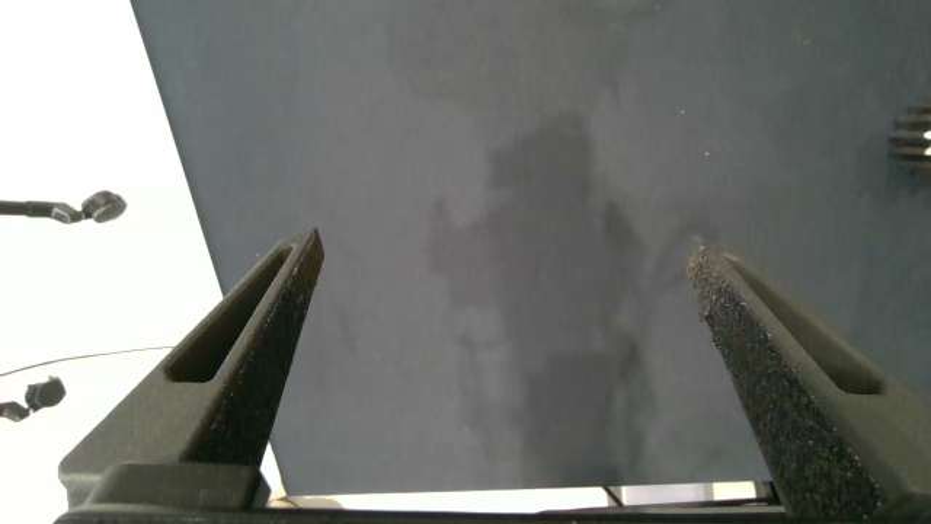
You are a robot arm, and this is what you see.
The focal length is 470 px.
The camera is 29.4 centimeters above the tabletop.
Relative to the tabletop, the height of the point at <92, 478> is 25.0 centimeters.
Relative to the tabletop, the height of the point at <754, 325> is 20.0 centimeters.
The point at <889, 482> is 23.2 centimeters above the tabletop.
